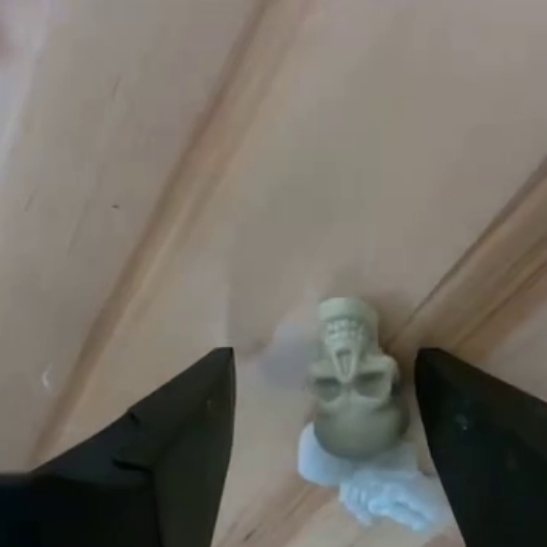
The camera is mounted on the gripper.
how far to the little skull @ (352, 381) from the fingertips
0.9 cm.

